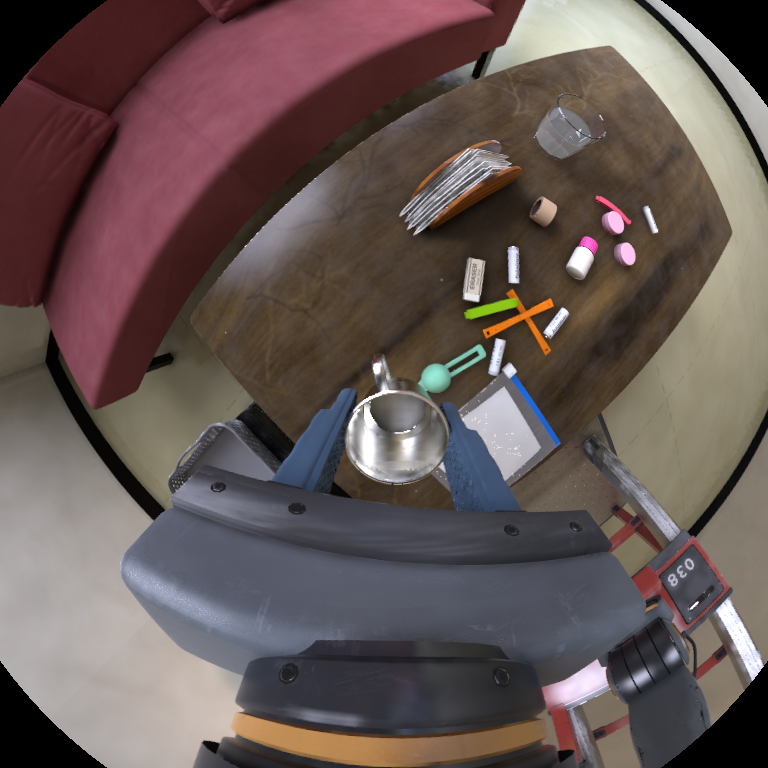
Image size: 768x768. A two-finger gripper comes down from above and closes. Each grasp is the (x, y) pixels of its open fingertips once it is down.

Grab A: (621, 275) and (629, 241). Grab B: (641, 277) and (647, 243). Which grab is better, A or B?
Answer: A

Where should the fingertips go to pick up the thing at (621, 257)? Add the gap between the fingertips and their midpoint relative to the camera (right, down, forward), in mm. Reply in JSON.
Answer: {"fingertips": [[617, 237], [625, 272]], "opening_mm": 56, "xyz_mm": [376, -204, 307]}

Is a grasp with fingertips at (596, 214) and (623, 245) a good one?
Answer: No

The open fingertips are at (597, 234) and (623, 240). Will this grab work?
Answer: No

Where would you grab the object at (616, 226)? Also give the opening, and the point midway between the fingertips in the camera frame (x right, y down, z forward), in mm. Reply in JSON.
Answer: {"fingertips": [[591, 217], [626, 231]], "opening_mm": 78, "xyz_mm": [352, -248, 296]}

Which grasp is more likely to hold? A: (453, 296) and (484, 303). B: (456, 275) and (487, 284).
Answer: B

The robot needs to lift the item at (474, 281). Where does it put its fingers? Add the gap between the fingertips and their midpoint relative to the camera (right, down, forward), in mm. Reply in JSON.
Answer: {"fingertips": [[456, 276], [487, 282]], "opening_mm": 43, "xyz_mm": [114, -135, 340]}

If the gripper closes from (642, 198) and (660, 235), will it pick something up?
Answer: No

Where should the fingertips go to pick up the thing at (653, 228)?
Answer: [[638, 200], [656, 238]]

